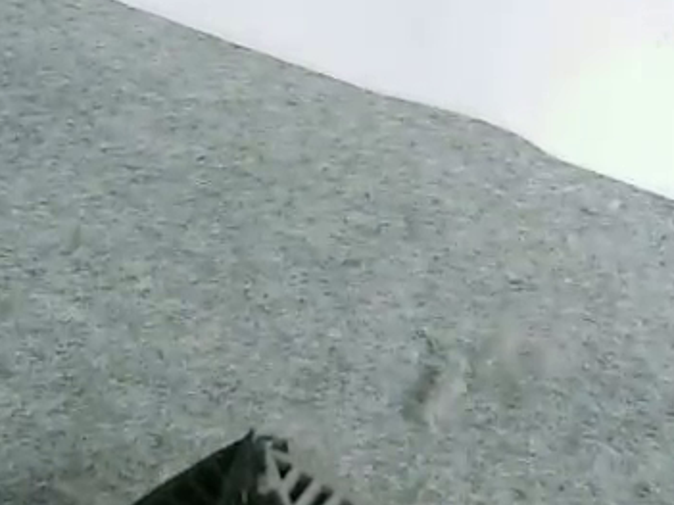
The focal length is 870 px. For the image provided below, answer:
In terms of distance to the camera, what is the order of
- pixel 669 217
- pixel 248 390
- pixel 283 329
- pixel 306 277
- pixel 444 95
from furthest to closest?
1. pixel 444 95
2. pixel 669 217
3. pixel 306 277
4. pixel 283 329
5. pixel 248 390

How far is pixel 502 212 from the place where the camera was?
1.286 feet

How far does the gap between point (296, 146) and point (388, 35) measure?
91 millimetres

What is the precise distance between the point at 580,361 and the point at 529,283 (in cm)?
4.6

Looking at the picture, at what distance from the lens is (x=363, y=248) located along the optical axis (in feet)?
1.15

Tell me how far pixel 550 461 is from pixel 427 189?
15.7cm

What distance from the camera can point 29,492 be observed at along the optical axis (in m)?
0.23

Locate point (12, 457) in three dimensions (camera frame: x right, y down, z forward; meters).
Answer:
(-0.091, 0.057, 0.235)

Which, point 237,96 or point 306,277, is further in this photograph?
point 237,96

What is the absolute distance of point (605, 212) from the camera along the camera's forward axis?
0.41m

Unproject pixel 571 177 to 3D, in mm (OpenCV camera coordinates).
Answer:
(114, -36, 432)

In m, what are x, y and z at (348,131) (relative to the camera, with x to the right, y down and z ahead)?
(0.005, -0.058, 0.428)

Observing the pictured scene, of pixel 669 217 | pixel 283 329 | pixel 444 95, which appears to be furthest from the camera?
pixel 444 95

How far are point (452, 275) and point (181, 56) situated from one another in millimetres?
208

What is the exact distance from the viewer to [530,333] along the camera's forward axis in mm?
325

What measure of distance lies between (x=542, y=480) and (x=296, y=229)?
14.3cm

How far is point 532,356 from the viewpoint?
0.31m

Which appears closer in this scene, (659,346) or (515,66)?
(659,346)

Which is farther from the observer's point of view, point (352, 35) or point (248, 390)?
point (352, 35)

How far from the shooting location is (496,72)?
0.44 m

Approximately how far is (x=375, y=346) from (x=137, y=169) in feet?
0.45

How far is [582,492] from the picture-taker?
0.26 m

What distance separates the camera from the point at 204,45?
48.2 cm
